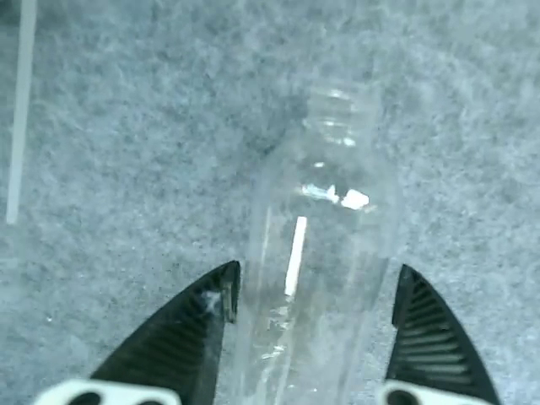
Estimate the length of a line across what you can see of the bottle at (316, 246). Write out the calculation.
Actual size ≈ 4.8 cm
Opposite edges: (249, 236), (388, 257)
Size in pixels = √((388 − 249)² + (257 − 236)²) = 141 px
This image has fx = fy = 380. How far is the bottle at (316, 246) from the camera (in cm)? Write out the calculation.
Distance = focal length × actual size ÷ size in pixels = 380 × 4.8 ÷ 141 = 12.9 cm
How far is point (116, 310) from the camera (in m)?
0.152
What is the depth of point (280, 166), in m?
0.122
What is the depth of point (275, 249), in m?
0.126
